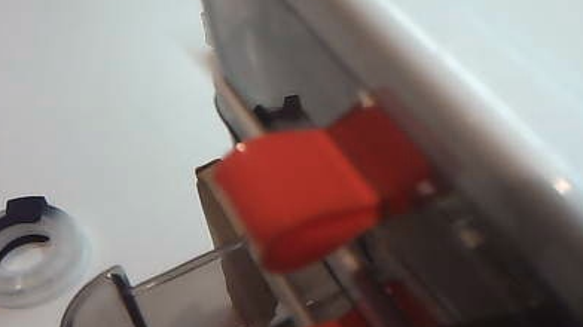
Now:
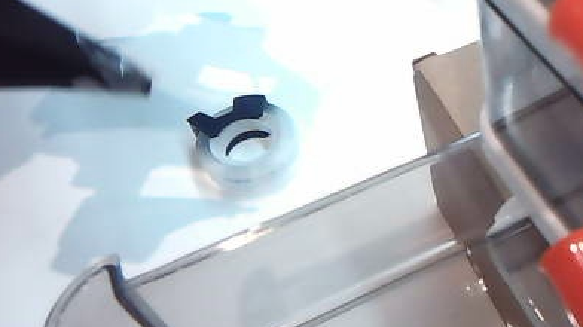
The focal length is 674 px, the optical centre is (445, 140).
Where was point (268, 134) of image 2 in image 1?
[46, 239]
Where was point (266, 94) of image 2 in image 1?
[45, 196]
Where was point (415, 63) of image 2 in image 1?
[198, 170]
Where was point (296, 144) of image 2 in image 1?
[79, 250]
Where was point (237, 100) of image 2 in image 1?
[10, 203]
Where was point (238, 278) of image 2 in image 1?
out of view
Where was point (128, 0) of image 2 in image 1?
out of view
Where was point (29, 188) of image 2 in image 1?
out of view
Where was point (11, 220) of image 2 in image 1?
out of view
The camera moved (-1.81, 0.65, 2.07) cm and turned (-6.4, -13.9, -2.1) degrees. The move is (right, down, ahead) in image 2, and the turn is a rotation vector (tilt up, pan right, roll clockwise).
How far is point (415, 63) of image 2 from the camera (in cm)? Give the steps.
In image 1: (198, 170)
Lens distortion: small
Corrected for the turn = (198, 170) rotated by (6.4, 13.9, 2.1) degrees = (372, 89)
Parallax in x = 372 - 415 = -43 px
Pixels from centre = 372 - 445 = -73 px
Depth = (focal length · move right - pixels from centre · move ahead) / parallax = (674 · (-1.81) - (-73) · 2.07) / (-43) = (-1219.94 - (-151.11)) / (-43) = -1068.83 / (-43) = 24.9 cm
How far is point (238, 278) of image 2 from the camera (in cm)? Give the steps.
In image 1: out of view, so can't triangulate
Depth ≈ 30.2 cm
